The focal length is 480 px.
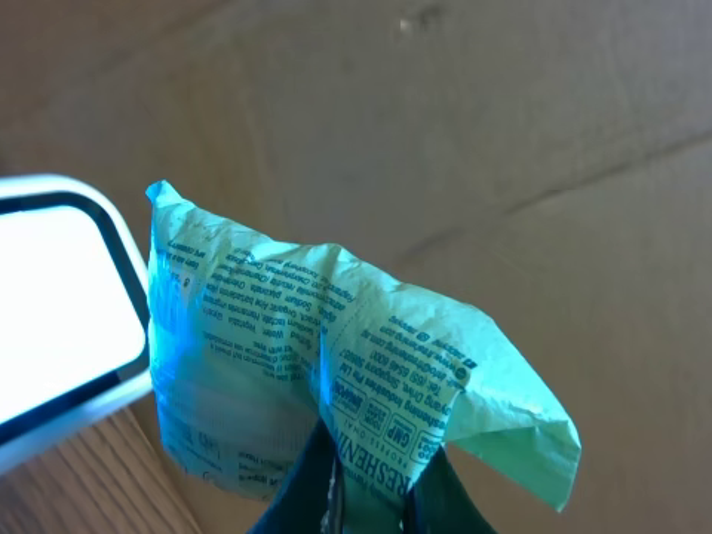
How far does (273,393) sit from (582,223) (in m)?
0.186

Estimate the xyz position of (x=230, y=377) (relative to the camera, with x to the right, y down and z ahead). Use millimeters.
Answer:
(-25, 22, 96)

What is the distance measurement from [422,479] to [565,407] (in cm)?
20.7

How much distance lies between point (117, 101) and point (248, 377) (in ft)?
0.719

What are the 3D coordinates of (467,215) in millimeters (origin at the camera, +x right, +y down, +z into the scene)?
(55, -25, 234)

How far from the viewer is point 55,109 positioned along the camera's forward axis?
0.261 m

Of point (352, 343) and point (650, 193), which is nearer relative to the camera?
point (352, 343)

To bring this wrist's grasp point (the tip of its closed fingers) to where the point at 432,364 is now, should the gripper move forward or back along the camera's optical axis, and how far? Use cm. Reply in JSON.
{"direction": "back", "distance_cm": 1.9}

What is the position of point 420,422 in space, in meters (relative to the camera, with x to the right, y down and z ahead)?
(0.010, 0.024, 0.074)

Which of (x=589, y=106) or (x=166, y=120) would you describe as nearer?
(x=589, y=106)

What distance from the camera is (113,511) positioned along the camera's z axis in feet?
0.791

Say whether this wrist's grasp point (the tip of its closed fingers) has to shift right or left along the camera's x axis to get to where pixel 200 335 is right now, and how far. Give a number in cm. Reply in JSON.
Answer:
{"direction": "left", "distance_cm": 3.4}

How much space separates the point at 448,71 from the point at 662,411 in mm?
198

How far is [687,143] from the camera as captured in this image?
210 millimetres

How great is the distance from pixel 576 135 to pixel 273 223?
154mm

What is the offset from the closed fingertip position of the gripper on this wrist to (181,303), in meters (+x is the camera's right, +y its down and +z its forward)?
(-0.038, -0.027, 0.004)

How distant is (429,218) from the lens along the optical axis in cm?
23.7

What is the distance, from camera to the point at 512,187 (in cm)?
22.7

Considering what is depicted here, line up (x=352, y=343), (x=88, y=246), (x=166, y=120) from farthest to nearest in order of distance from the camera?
(x=166, y=120) → (x=88, y=246) → (x=352, y=343)

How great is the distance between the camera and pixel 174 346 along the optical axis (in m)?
0.101

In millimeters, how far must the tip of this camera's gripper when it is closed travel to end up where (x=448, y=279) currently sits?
156

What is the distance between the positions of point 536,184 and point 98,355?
0.197 m

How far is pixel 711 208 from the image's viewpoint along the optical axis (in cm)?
21.3

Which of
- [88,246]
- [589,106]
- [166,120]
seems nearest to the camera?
[88,246]

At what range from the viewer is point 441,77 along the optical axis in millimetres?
224

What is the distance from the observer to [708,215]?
21.4 cm
